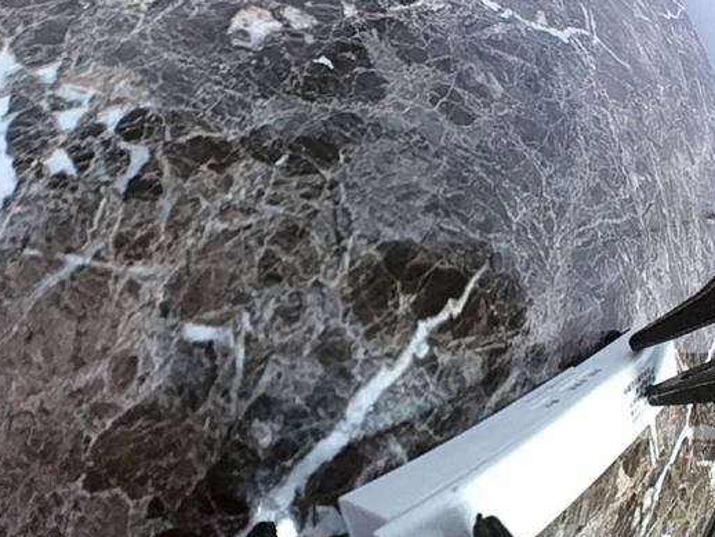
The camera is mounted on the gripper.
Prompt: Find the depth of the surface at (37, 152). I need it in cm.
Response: 8.4 cm

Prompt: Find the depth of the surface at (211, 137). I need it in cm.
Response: 10.5 cm

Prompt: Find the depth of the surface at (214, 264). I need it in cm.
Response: 10.1 cm

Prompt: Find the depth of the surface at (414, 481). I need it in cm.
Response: 10.0 cm

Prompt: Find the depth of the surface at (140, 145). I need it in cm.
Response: 9.6 cm

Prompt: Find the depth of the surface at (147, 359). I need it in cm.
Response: 9.0 cm

